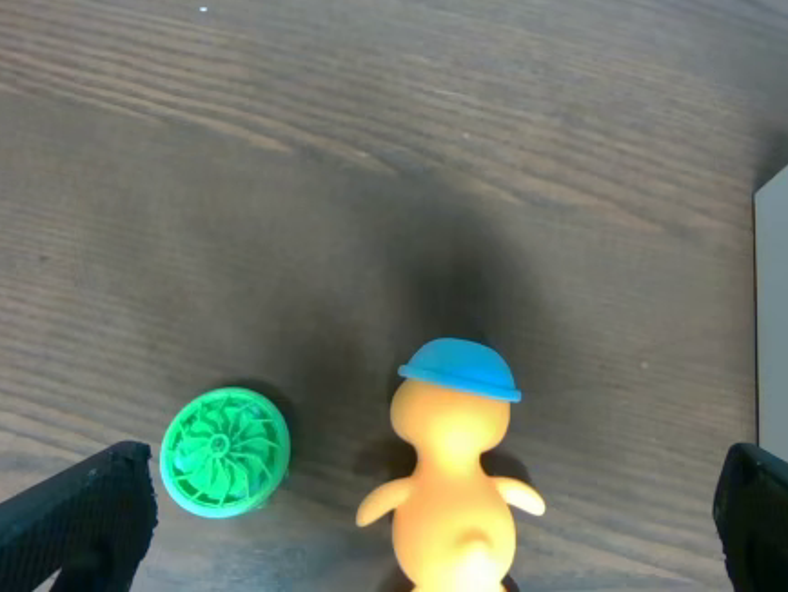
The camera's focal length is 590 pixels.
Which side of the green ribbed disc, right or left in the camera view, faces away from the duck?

Left.

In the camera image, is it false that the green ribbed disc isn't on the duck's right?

No.

